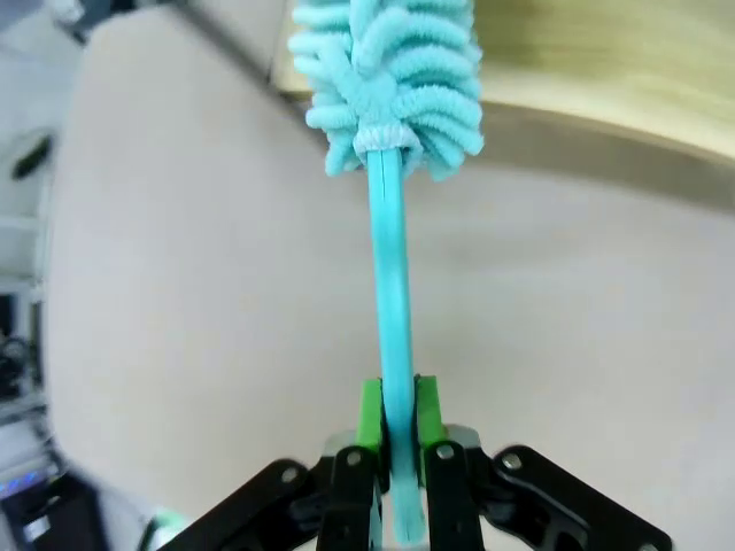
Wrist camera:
Input: What is the range offset of pixel <269, 349> behind pixel <704, 134> (centimetres)?
Output: 21.5
Input: Quick one: depth of pixel <341, 505> (centimetres)?
Output: 9.1
Input: What distance separates pixel <341, 505> from pixel <658, 41> (centimetres)?
Output: 24.6
Input: Distance between pixel <368, 287> and pixel <12, 250> please
Report lengths in centimetres.
Output: 196.5
Input: Using depth, how far is pixel <269, 349> from pixel <416, 491> (centimetres)?
Output: 26.3
Input: What's the camera depth reading for pixel <12, 250> (centimetres)?
Output: 140.0
Input: What's the z-distance of pixel <416, 491> from the camera (centimetres)?
Output: 12.6
